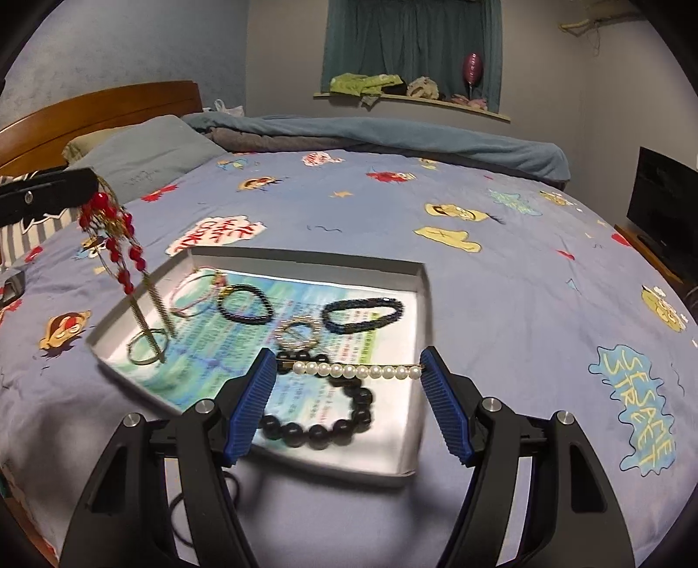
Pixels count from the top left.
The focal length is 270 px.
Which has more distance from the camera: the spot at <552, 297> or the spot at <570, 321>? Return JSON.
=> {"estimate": "spot at <552, 297>"}
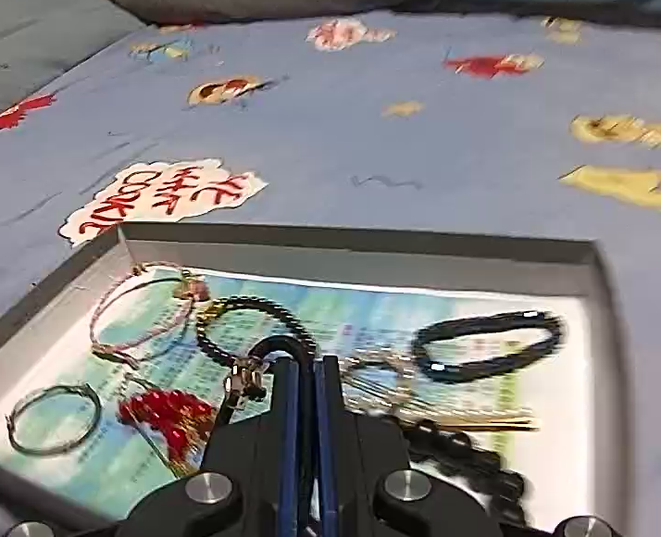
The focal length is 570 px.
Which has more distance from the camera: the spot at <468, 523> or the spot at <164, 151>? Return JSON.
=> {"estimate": "spot at <164, 151>"}
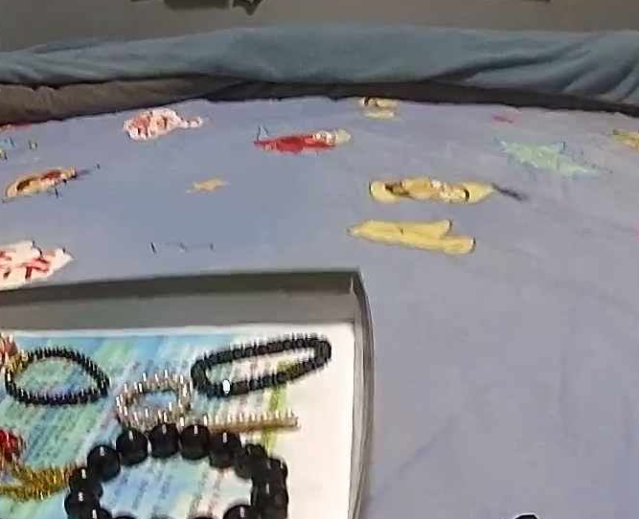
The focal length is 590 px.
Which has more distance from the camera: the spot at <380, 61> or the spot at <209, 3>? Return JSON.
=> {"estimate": "spot at <209, 3>"}
